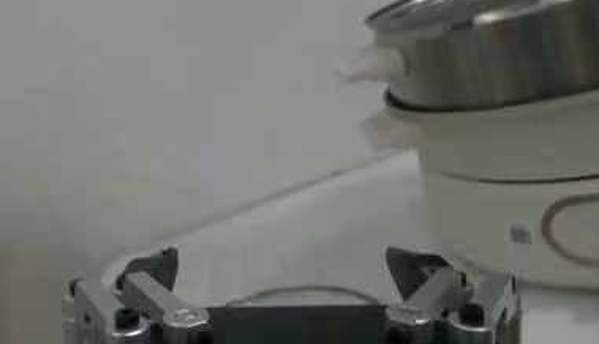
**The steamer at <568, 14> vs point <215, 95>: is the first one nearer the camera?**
Yes

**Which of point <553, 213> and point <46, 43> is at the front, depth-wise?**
Point <553, 213>

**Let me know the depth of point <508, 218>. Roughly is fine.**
Approx. 38 centimeters

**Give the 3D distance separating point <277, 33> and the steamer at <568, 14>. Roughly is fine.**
Approx. 46 centimeters

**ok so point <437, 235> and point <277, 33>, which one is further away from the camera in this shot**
Point <277, 33>

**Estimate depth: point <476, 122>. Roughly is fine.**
Approx. 36 centimeters

